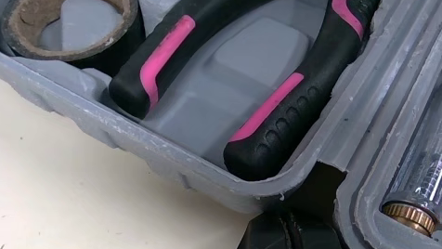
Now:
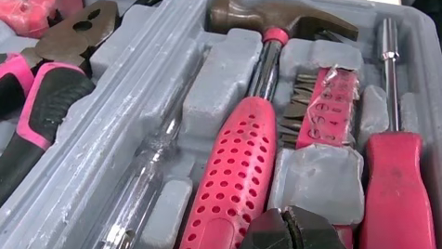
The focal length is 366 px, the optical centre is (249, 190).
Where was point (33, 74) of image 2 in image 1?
out of view
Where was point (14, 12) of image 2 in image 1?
out of view
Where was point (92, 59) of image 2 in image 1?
out of view
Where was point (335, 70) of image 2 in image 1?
out of view
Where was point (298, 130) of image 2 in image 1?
out of view
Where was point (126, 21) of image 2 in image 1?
out of view
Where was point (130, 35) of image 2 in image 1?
out of view
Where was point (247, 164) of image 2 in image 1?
out of view
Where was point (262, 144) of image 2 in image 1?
out of view
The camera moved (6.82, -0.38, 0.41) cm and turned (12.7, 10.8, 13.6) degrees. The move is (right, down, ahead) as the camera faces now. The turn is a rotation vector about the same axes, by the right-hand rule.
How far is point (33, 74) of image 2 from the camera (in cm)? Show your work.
Same point in image 1: out of view, so can't triangulate
Estimated depth ~ 14.7 cm
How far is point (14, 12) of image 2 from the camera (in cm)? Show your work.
Same point in image 1: out of view, so can't triangulate
Estimated depth ~ 16.9 cm
